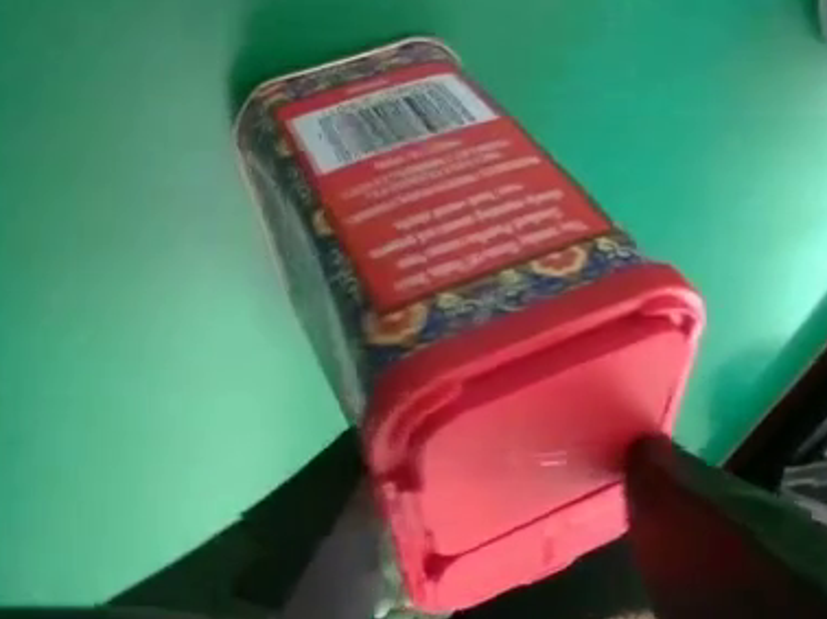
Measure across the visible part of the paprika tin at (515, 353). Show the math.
Physical size ≈ 9.7 cm
Opposite edges: (399, 43), (590, 551)
Apparent size = sqrt((590 - 399)^2 + (551 - 43)^2) = 543 px
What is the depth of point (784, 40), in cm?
16.0
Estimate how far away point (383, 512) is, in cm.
9.3
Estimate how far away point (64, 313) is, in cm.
16.3
